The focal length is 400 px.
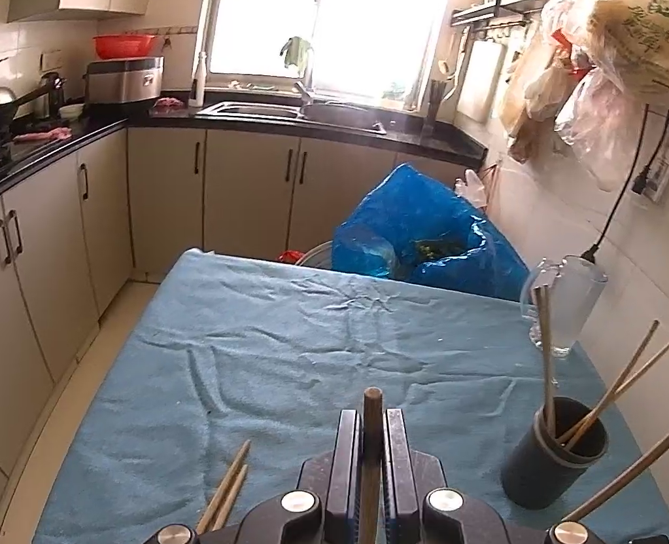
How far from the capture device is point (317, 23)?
1761 millimetres

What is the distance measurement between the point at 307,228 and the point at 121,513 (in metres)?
1.43

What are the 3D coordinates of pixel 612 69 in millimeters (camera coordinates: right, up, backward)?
(465, 373, -511)

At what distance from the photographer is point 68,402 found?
1.13 m

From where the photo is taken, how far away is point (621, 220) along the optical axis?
66.8 centimetres

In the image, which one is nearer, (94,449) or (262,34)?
(94,449)

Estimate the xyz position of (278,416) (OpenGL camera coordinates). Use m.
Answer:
(-0.061, -0.151, -0.402)

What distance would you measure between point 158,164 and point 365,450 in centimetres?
164.5

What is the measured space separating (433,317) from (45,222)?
1129 millimetres

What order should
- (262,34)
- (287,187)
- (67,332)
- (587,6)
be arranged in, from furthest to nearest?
(262,34) > (287,187) > (67,332) > (587,6)

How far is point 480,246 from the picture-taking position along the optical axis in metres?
0.75

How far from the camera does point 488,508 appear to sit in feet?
0.22

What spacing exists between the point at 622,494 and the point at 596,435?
0.14 m

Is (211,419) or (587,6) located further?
(587,6)

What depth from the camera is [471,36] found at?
60.73 inches

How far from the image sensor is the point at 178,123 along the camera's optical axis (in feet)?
4.66

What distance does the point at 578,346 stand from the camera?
60.2cm

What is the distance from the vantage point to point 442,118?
6.086 feet

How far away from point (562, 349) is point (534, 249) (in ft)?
1.71

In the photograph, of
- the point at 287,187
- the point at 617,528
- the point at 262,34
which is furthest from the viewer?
the point at 262,34

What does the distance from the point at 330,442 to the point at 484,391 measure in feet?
0.73

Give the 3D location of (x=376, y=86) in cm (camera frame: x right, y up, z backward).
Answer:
(19.7, 97.2, -192.8)

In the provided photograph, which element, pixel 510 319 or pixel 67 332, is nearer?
pixel 510 319
